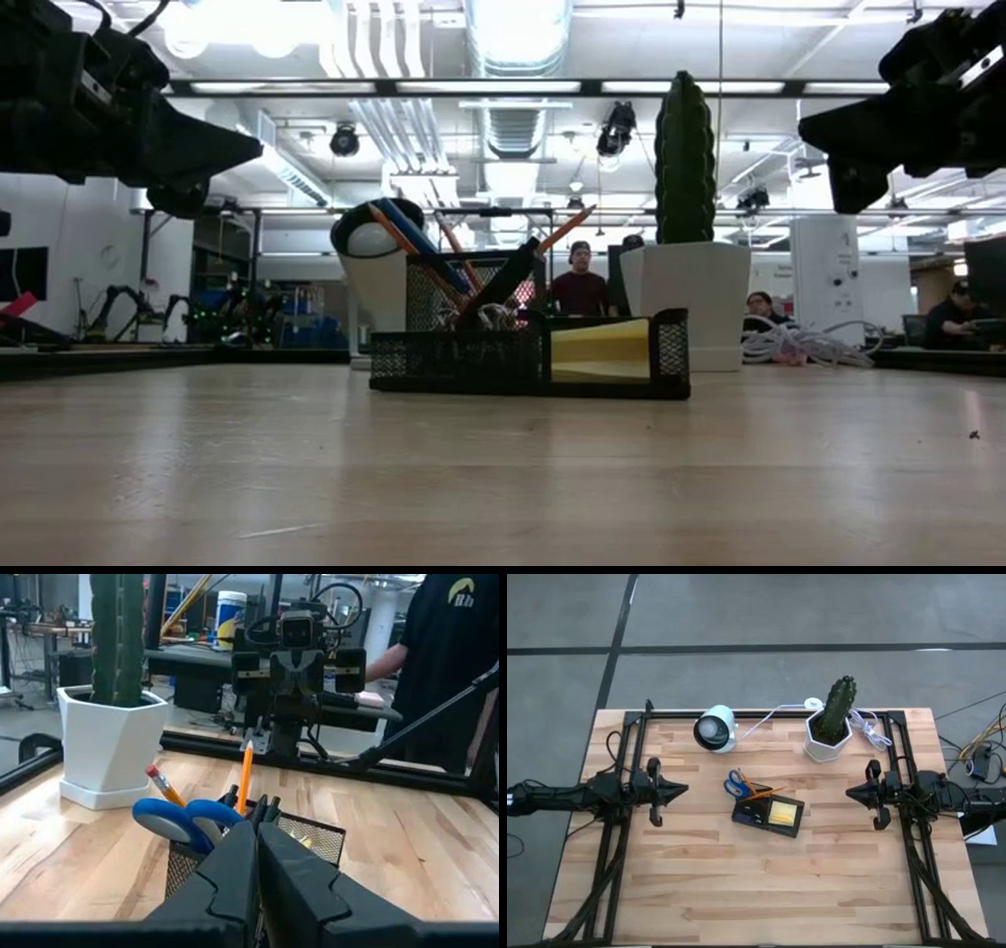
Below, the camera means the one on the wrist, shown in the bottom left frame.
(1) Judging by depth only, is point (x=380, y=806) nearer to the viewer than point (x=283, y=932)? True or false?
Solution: False.
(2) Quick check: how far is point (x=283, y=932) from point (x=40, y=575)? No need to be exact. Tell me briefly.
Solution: roughly 4.22 metres
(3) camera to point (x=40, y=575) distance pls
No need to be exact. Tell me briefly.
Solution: Its depth is about 3.45 metres.
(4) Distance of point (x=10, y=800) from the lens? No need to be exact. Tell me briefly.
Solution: Estimated at 0.40 metres.
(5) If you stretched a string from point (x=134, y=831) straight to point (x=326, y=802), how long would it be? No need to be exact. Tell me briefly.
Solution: About 0.24 metres.
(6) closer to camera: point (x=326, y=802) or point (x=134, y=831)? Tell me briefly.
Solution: Point (x=134, y=831) sits closer.
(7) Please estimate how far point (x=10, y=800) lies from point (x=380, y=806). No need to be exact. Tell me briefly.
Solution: My estimate is 0.43 metres.
